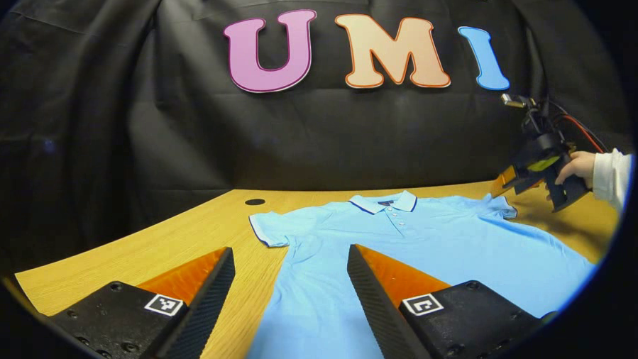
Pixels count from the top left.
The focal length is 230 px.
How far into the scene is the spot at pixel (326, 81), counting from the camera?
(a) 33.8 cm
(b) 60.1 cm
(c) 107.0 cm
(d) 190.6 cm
(b) 60.1 cm
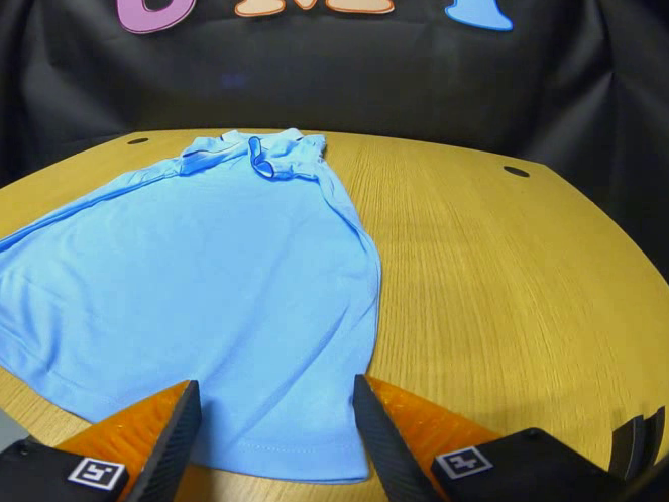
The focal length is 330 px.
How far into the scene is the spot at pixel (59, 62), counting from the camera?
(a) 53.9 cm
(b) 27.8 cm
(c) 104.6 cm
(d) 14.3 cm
(a) 53.9 cm
